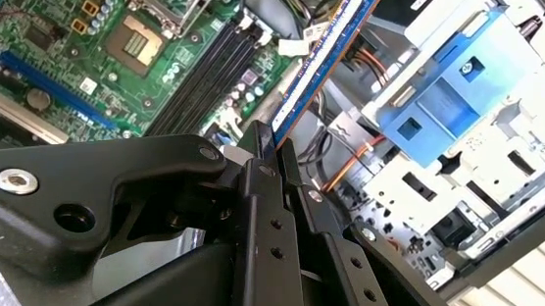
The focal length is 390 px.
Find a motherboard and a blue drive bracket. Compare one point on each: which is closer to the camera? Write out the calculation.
Motherboard: at (97, 25), depth ≈ 32.4 cm
Blue drive bracket: at (476, 70), depth ≈ 21.0 cm
Depths: 21.0 < 32.4
Closer to the camera: blue drive bracket
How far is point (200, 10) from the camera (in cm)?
31.6
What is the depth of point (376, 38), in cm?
28.8
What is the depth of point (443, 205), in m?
0.252
